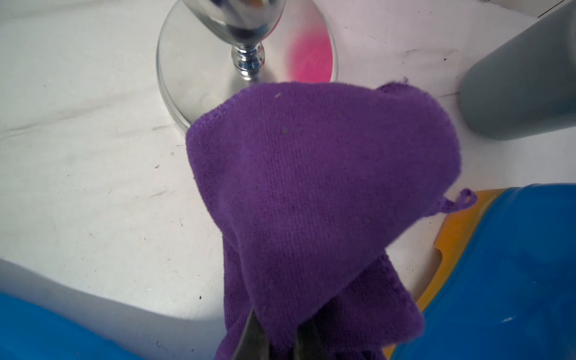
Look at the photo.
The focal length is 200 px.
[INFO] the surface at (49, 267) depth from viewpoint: 0.159 meters
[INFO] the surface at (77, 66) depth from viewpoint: 0.174 meters
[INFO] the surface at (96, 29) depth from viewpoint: 0.178 meters
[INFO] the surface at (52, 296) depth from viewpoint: 0.157 meters
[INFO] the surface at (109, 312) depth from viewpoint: 0.159 meters
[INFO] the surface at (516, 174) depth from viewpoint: 0.189 meters
